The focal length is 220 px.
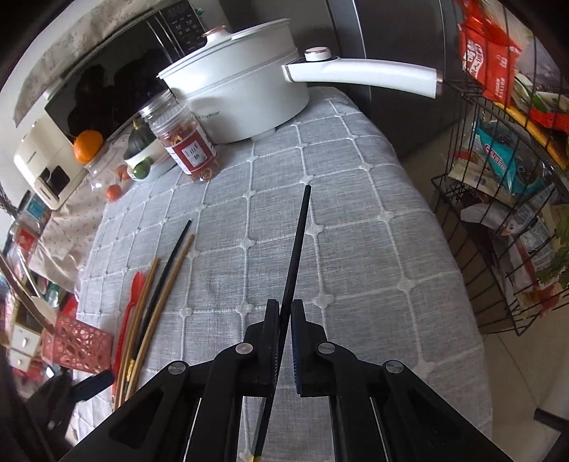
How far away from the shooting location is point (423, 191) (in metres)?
0.523

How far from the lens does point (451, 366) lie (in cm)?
11.3

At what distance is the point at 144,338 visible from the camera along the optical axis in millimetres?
200

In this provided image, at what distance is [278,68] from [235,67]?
0.198 feet

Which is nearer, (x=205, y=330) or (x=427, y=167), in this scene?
(x=205, y=330)

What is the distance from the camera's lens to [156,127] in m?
0.216

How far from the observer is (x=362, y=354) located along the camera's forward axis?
0.144 m

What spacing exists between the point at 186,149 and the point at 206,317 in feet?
0.699

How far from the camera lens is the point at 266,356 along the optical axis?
0.077 metres

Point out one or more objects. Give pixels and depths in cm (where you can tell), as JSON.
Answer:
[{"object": "desk", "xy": [373, 249], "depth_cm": 18.2}, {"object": "black chopstick", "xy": [296, 244]}]

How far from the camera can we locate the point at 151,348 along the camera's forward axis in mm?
197

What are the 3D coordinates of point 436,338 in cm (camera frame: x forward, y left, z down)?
(12.9, -11.5, 6.7)

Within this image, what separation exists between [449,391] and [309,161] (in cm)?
28.1

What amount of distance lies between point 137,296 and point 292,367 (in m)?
0.217

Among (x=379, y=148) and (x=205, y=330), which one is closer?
(x=205, y=330)

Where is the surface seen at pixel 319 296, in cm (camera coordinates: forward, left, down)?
(17.8, -2.8, 3.9)

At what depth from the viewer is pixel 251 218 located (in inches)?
9.52

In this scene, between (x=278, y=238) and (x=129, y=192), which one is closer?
(x=278, y=238)
